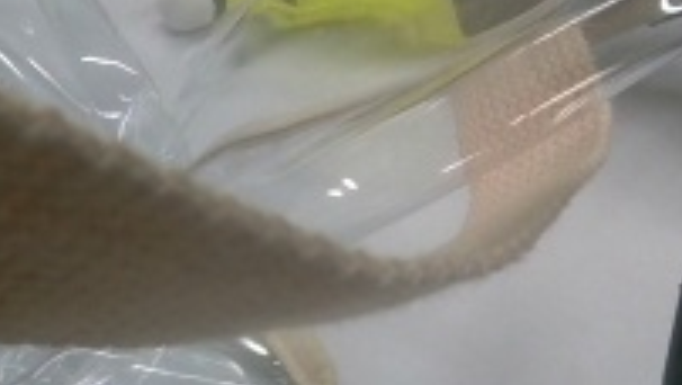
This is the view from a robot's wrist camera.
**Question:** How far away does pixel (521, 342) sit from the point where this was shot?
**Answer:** Approximately 217 mm.

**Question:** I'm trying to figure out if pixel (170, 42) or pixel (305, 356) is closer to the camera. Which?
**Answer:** Pixel (305, 356).

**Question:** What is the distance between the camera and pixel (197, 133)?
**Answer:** Approximately 252 mm.

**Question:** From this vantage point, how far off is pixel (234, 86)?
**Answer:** Approximately 278 mm.

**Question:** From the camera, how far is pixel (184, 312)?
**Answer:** Approximately 52 mm.

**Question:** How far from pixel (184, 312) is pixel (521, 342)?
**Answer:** Approximately 180 mm.

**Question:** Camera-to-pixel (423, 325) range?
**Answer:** Approximately 212 mm.

